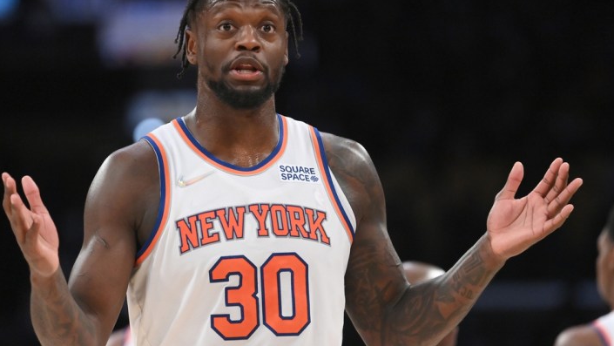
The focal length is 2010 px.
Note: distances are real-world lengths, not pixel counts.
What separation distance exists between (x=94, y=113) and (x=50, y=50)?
6.74 ft

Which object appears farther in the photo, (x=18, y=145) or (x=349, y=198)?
(x=18, y=145)

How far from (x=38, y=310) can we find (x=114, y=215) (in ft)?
2.26

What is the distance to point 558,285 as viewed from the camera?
1977 centimetres

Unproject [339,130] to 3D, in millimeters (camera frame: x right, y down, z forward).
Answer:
(379, -502, 23643)

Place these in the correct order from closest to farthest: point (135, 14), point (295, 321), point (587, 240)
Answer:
point (295, 321)
point (587, 240)
point (135, 14)

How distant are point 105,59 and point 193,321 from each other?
22.2 m

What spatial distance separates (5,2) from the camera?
2721 centimetres

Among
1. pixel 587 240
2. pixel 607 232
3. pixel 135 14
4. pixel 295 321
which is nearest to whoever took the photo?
pixel 295 321

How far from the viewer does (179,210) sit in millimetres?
6522

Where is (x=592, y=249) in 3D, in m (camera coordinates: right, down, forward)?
(2.89, 0.78, 20.37)

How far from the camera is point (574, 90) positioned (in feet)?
77.4

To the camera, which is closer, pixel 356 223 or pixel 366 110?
pixel 356 223

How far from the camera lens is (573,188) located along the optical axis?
6128mm

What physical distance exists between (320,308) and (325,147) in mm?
829

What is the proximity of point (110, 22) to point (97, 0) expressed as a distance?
0.37m

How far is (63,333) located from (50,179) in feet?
66.3

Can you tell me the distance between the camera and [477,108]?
2351cm

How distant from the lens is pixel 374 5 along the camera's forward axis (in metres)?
25.9

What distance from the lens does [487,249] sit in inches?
254

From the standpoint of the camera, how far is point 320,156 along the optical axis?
7.08m

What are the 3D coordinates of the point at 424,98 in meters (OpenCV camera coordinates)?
(1.42, -0.89, 24.27)

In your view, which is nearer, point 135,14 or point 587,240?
point 587,240
